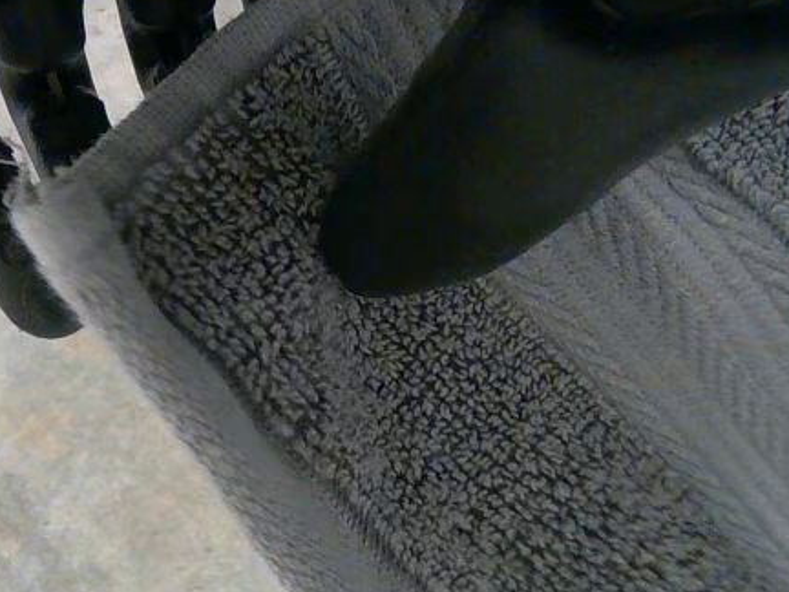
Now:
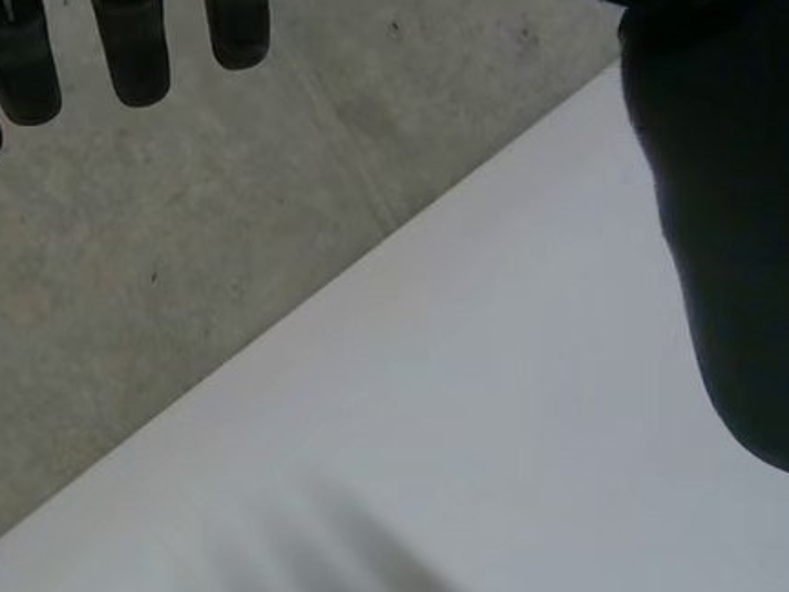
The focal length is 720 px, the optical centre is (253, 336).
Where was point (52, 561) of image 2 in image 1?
out of view
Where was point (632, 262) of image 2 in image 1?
out of view
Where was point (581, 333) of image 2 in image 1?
out of view
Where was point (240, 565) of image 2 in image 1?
out of view
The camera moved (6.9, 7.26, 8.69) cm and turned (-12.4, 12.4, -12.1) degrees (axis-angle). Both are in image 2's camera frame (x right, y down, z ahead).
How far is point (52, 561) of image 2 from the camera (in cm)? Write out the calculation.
In image 1: out of view, so can't triangulate
Depth ~ 49.9 cm
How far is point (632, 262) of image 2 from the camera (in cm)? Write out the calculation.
In image 1: out of view, so can't triangulate
Depth ~ 37.0 cm
